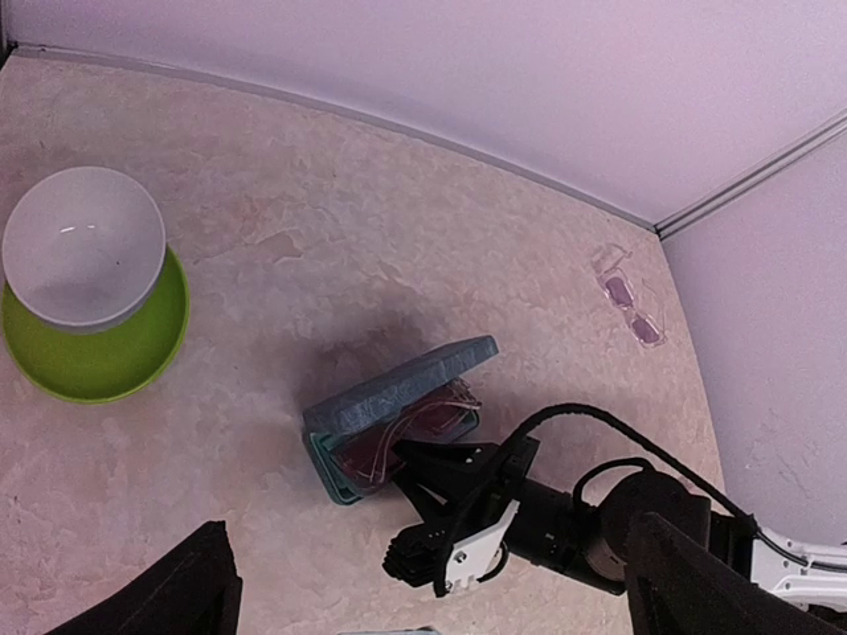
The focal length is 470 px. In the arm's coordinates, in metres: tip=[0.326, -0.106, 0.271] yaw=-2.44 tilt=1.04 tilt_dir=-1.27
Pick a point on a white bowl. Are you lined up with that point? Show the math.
White bowl: pixel (84, 238)
Spot straight below the gripper: (230, 531)
Error right in the picture ≈ -0.148 m
Error up in the picture ≈ 0.184 m
Picture right, in the arm's axes = (cos(yaw), sin(yaw)) = (cos(-2.44), sin(-2.44)) = (-0.764, -0.645)
Picture up, in the arm's axes = (-sin(yaw), cos(yaw)) = (0.645, -0.764)
Move = error right × picture right + error up × picture up = -0.148 × (-0.764, -0.645) + 0.184 × (0.645, -0.764) = (0.232, -0.045) m
Goal = tip + move = (0.326, -0.106) + (0.232, -0.045) = (0.558, -0.151) m
Distance to move = √(0.232² + (-0.045)²) = 0.236 m
Lined up (within 0.02 m)? 0.236 ≥ 0.02, so no
